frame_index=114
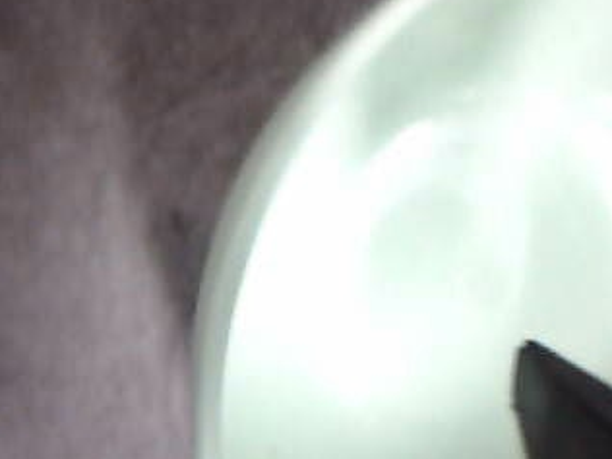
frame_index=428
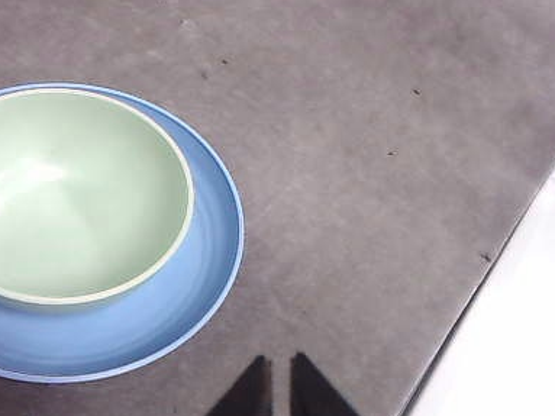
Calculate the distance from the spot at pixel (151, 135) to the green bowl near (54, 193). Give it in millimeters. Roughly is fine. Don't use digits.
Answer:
Seventy millimetres
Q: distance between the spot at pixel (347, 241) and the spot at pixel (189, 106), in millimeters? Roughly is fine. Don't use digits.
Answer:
One hundred fifty-two millimetres
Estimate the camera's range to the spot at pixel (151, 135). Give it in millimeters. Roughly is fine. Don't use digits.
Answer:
Four hundred five millimetres
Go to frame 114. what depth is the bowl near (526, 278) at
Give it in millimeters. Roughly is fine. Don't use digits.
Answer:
One hundred eighty-nine millimetres
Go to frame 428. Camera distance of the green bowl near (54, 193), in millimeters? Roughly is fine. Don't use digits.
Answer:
Four hundred seven millimetres
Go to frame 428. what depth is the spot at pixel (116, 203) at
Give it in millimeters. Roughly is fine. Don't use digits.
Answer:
Four hundred nine millimetres
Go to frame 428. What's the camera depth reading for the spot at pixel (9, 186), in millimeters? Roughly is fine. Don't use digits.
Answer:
Four hundred four millimetres
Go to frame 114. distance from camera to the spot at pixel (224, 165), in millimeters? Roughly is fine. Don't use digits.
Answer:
One hundred sixty-four millimetres
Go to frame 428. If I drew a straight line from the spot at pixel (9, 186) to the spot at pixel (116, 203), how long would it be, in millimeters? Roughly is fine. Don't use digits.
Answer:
Sixty-five millimetres
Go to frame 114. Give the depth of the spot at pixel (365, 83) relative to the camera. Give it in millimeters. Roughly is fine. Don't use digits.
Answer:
One hundred sixty-six millimetres
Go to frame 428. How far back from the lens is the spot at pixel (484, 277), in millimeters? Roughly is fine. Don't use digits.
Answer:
Four hundred sixty-nine millimetres
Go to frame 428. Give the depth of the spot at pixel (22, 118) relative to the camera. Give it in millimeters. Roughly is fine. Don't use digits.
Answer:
Three hundred eighty-eight millimetres
